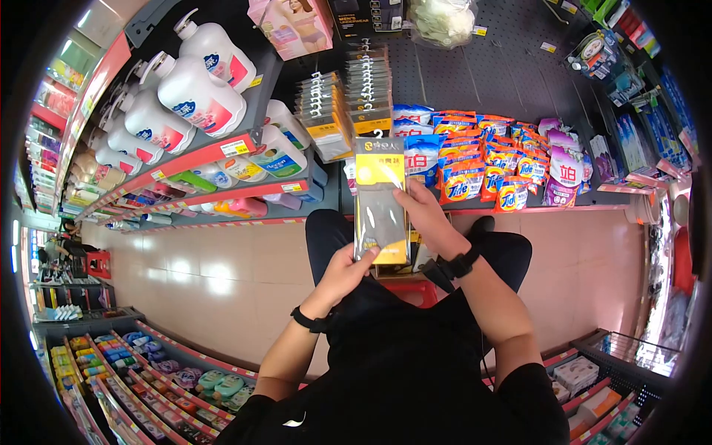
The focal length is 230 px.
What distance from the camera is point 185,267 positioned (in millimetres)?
1400

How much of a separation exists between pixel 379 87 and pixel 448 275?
427 millimetres

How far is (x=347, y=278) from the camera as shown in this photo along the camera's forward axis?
393 millimetres

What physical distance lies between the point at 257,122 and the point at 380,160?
0.242 meters

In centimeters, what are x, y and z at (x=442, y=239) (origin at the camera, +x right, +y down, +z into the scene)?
(13.4, 2.5, 35.2)

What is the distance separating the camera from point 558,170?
29.53 inches

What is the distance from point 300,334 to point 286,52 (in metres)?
0.570

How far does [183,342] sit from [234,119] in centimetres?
160.1

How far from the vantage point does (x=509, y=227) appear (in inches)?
42.39

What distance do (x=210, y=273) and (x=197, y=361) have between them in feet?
2.246

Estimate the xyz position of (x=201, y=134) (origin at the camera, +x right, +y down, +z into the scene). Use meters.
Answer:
(-0.334, -0.187, 0.365)

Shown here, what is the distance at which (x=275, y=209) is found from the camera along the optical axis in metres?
1.016

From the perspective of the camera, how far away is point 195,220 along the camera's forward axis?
1.242 m

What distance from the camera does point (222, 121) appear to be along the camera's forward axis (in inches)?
12.31

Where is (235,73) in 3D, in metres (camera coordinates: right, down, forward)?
(-0.236, -0.285, 0.313)

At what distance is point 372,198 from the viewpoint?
16.49 inches

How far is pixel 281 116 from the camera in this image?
46.8 cm
